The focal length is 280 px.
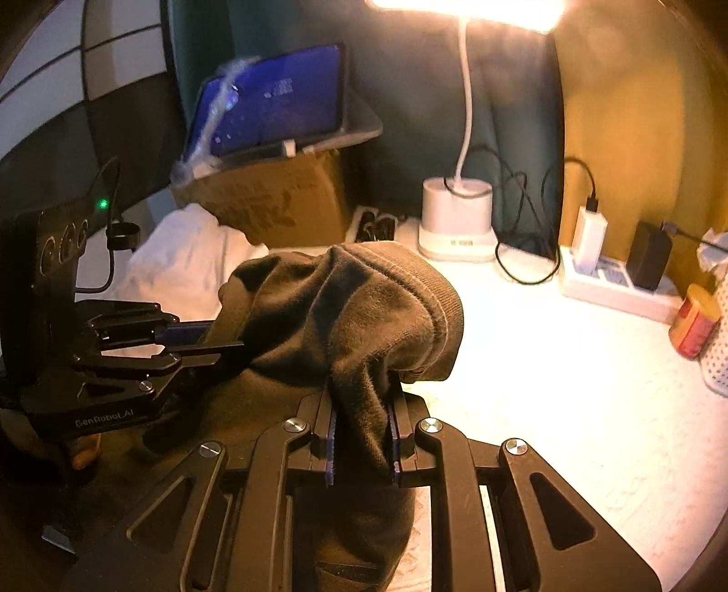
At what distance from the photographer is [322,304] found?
11.9 centimetres

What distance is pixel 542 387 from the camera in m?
0.172

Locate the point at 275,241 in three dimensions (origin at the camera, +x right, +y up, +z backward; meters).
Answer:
(-0.117, 0.078, -0.372)

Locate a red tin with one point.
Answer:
(694, 324)

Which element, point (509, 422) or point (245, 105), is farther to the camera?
point (245, 105)

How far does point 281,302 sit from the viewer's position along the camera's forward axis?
0.447 feet

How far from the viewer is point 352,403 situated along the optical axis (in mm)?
91

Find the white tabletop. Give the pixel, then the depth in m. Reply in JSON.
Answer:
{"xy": [569, 387], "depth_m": 0.164}

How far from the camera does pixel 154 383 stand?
10.3cm

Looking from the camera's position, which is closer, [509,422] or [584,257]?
[509,422]

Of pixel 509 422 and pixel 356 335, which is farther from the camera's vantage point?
pixel 509 422

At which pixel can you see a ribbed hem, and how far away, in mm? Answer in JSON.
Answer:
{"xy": [437, 292], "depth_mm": 101}

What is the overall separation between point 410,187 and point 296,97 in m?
0.202

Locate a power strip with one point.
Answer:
[610,278]

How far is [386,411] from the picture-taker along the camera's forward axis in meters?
0.092

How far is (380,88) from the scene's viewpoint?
28.7cm

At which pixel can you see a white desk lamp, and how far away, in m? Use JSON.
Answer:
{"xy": [457, 214], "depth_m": 0.317}

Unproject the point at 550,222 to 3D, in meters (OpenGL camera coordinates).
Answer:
(0.235, 0.093, -0.281)

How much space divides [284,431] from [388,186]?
38.8 cm

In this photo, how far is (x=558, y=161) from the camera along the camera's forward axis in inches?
9.09

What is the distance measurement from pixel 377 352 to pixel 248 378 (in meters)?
0.086

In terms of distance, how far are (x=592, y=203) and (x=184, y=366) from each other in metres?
0.379
